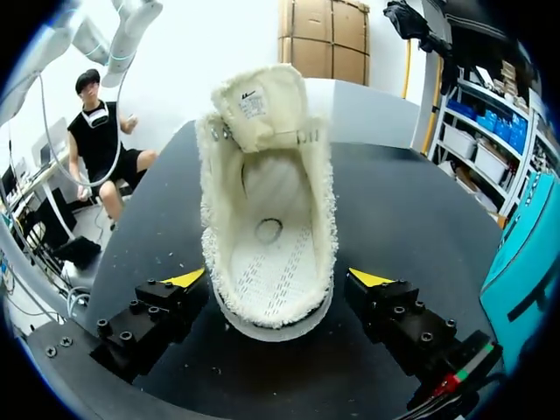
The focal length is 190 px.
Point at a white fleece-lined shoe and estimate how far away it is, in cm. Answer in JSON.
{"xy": [261, 242], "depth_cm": 14.5}
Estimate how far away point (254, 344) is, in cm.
9.1
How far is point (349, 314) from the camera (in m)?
0.106
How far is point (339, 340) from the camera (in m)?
0.092
